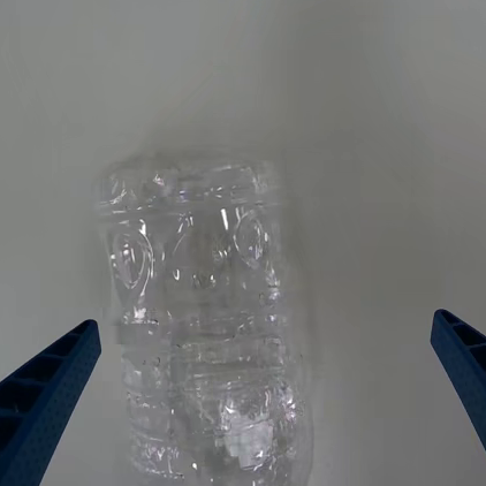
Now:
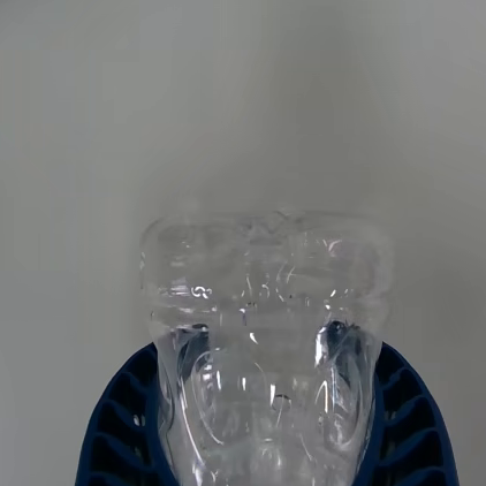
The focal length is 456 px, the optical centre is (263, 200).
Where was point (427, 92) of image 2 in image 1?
[452, 30]
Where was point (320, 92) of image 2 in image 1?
[349, 20]
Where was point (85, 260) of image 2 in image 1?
[110, 161]
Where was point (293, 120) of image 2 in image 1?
[319, 45]
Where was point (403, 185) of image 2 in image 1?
[417, 118]
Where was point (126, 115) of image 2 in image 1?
[157, 25]
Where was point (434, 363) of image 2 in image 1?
[426, 282]
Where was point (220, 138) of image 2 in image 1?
[248, 56]
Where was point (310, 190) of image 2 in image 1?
[329, 114]
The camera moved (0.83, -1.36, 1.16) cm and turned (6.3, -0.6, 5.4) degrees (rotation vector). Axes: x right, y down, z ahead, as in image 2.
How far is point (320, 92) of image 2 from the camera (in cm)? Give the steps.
Match in image 1: (349, 20)
Lens distortion: small
Corrected for the turn = (349, 20) rotated by (-6.3, 0.6, -5.4) degrees = (336, 68)
Disparity in y = 68 - 92 = -24 px
Pixels from centre = 68 - 200 = -132 px
Depth = (focal length * move down - pixels from centre * move ahead) / disparity = (456 * (-1.36) - (-132) * 1.16) / (-24) = (-620.16 - (-153.12)) / (-24) = -467.04 / (-24) = 19.5 cm
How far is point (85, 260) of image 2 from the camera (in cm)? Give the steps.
Match in image 1: (110, 161)
Lens distortion: small
Corrected for the turn = (110, 161) rotated by (-6.3, 0.6, -5.4) degrees = (115, 225)
Disparity in y = 225 - 260 = -35 px
Pixels from centre = 225 - 200 = 25 px
Depth = (focal length * move down - pixels from centre * move ahead) / disparity = (456 * (-1.36) - 25 * 1.16) / (-35) = (-620.16 - 29) / (-35) = -649.16 / (-35) = 18.5 cm
